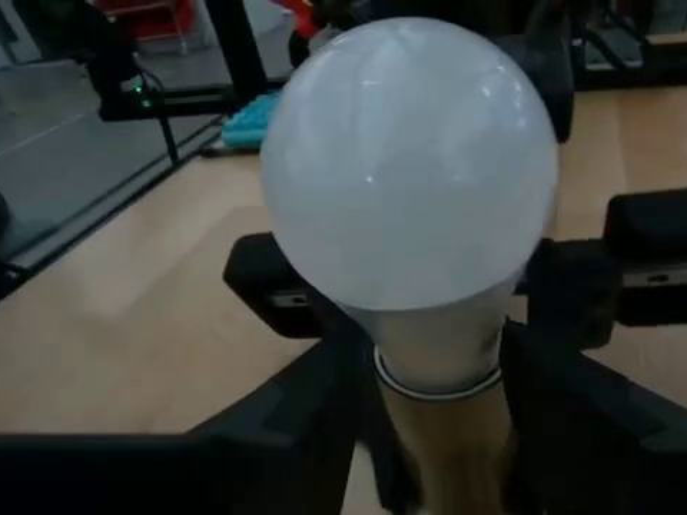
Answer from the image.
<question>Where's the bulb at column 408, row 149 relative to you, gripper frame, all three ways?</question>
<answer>0.7 centimetres left, 4.6 centimetres up, 2.0 centimetres back.</answer>
